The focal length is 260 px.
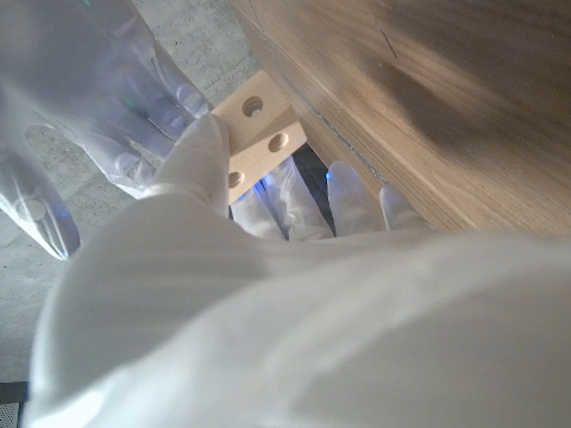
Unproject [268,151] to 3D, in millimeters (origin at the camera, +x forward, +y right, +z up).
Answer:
(146, -9, 31)

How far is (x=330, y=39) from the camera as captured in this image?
0.866ft

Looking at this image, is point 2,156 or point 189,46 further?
point 189,46

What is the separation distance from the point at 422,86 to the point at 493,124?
5.5 centimetres

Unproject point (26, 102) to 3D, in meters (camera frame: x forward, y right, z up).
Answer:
(0.169, -0.147, 0.058)

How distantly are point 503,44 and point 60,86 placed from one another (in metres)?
0.24

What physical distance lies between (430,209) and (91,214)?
0.92 metres

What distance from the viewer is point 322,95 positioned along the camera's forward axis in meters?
0.39

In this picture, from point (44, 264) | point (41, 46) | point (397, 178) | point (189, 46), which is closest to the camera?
point (41, 46)

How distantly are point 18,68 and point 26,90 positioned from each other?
1.1 centimetres

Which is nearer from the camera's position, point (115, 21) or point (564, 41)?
point (564, 41)

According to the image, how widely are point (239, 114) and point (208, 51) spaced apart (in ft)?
2.25

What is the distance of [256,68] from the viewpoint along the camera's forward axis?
774 millimetres

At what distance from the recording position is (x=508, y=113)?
0.12 m

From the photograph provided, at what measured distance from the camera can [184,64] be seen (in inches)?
28.05

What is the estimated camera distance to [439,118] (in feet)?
0.58

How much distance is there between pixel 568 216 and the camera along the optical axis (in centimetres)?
12.4

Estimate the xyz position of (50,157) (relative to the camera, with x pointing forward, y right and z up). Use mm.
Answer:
(711, -570, 126)

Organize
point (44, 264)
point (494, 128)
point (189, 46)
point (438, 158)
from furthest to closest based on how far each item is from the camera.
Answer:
point (44, 264)
point (189, 46)
point (438, 158)
point (494, 128)

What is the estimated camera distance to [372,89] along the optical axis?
0.791 ft

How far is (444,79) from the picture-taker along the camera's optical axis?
152 millimetres

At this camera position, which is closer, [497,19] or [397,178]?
[497,19]

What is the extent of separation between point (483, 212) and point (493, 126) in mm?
76
